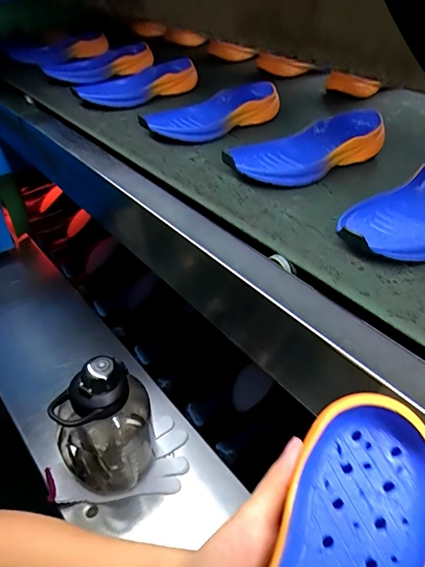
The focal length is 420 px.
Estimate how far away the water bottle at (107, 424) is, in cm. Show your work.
Edge pixels: (100, 355), (100, 494)
Real size ≈ 19.9 cm
Size in pixels = 494 − 355 = 139 px
Distance = focal length × real size ÷ size in pixels = 420 × 19.9 ÷ 139 = 60.1 cm
